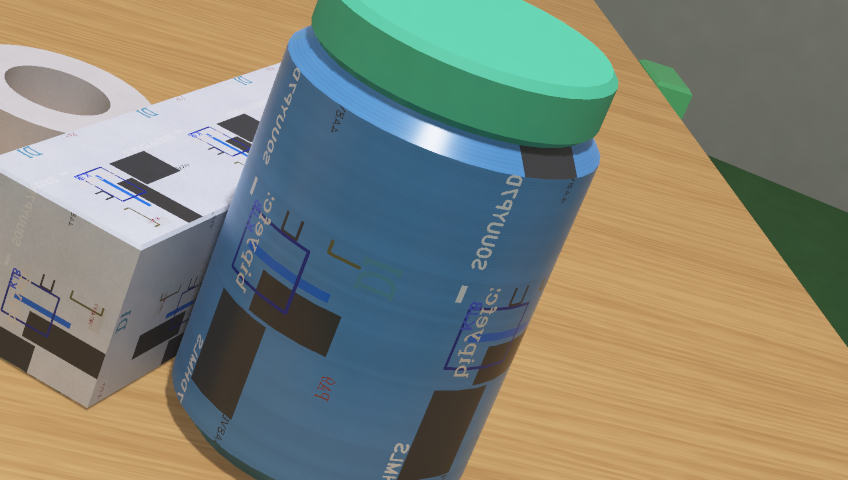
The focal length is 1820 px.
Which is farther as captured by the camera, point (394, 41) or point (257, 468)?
point (257, 468)

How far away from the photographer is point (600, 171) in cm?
71.4

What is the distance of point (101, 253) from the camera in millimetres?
410

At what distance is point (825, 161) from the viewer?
3.853m

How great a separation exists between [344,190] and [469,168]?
2.8cm

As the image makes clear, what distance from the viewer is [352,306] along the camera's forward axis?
396 mm

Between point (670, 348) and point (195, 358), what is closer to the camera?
point (195, 358)

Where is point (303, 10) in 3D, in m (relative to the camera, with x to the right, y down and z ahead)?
(-0.050, -0.096, 0.762)

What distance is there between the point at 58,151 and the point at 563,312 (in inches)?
7.77

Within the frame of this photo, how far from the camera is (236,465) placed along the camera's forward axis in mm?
422

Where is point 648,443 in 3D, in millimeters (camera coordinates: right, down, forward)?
(63, 58, 514)

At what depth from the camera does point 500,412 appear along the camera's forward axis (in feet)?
1.633

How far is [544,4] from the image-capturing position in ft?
3.015

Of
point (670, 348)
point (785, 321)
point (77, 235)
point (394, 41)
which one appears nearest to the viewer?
point (394, 41)

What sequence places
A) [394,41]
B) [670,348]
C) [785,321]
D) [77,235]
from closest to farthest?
[394,41] → [77,235] → [670,348] → [785,321]

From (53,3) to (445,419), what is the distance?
30.8 centimetres

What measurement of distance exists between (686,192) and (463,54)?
364mm

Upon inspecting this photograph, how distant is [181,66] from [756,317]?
22.2 centimetres

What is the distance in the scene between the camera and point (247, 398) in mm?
411

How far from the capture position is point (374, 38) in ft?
1.255

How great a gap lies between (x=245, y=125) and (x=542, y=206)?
0.414 feet

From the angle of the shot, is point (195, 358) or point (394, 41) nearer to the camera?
point (394, 41)

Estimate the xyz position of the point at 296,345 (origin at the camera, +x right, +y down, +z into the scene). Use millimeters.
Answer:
(-28, 23, 402)
